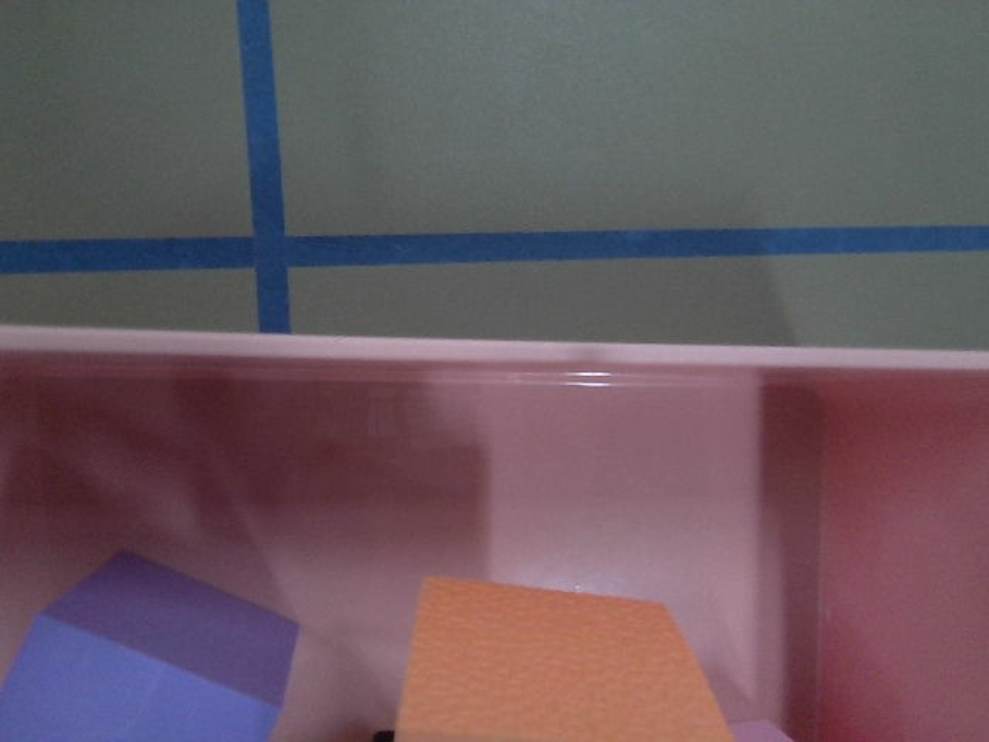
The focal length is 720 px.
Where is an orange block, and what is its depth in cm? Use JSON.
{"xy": [557, 667], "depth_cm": 12.6}
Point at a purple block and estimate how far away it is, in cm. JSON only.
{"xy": [139, 667], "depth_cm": 17.1}
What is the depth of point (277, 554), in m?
0.235
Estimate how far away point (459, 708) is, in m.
0.113
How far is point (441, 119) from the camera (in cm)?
24.4
